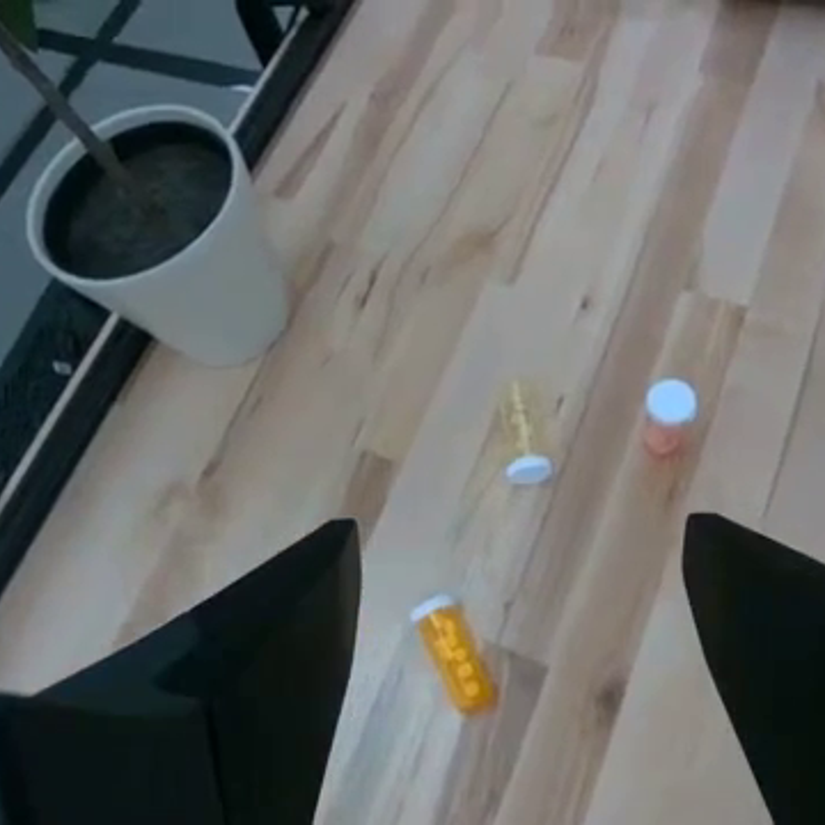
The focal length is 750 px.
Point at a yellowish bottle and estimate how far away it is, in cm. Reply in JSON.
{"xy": [438, 619], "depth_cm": 43.2}
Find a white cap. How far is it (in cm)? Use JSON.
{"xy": [674, 397], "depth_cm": 41.1}
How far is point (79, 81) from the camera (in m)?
2.07
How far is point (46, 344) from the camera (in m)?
0.90
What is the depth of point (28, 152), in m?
1.94
